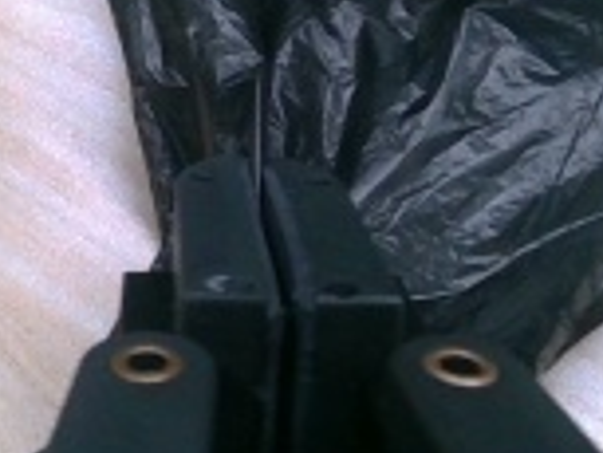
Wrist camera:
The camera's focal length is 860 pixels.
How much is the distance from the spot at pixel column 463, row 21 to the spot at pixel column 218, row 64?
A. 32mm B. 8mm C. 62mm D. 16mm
A
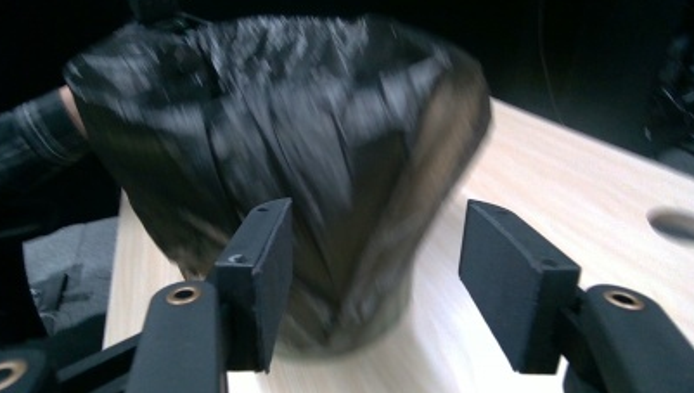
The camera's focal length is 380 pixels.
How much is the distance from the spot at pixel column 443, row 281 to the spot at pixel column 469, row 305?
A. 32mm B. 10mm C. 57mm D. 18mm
A
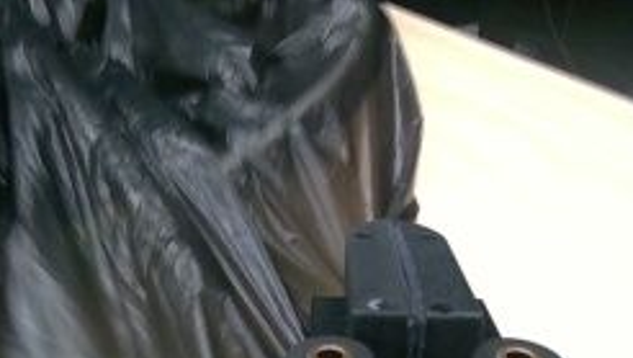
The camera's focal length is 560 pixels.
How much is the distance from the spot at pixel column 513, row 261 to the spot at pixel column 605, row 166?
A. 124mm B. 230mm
A
